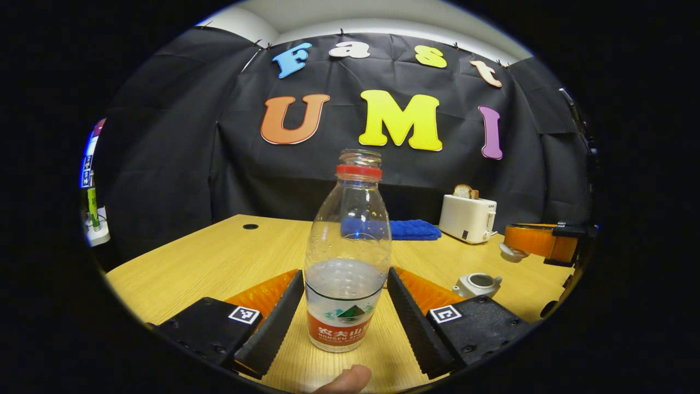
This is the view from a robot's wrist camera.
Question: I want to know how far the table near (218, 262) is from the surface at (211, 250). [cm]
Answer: Around 6.8 cm

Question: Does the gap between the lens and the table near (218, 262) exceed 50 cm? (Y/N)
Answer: N

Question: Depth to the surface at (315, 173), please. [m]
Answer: Around 0.624 m

